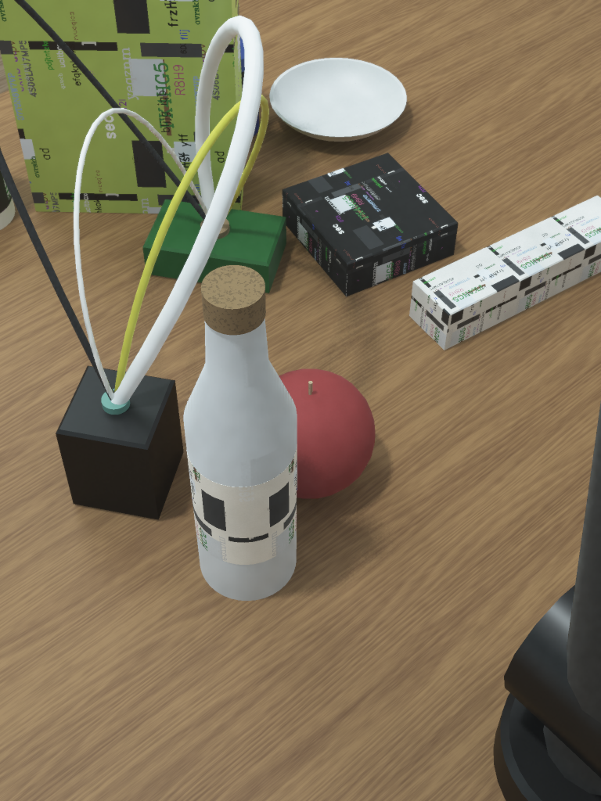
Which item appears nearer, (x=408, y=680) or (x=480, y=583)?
(x=408, y=680)

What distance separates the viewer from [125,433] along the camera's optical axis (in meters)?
0.67

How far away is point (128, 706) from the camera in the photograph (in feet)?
2.08

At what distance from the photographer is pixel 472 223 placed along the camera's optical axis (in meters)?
0.91

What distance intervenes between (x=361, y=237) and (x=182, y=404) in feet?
0.63

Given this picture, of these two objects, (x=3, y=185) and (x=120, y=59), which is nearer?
(x=120, y=59)

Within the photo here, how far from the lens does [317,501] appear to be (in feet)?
2.38

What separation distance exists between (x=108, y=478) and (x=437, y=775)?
0.856 ft

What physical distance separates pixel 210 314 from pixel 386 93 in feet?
1.81

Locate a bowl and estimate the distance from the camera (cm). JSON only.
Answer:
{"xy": [338, 98], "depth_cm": 101.7}

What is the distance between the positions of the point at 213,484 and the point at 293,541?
0.09 meters

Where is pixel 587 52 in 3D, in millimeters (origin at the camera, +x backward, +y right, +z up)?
(-1077, 275, 335)

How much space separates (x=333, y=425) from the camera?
2.222 ft

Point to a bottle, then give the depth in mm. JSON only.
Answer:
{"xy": [241, 445], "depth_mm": 570}

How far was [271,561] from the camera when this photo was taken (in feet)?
2.14

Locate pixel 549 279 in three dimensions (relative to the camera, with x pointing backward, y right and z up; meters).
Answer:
(-0.835, 0.185, 0.090)

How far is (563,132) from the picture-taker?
992 millimetres

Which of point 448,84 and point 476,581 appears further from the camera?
point 448,84

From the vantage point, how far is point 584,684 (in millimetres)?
490
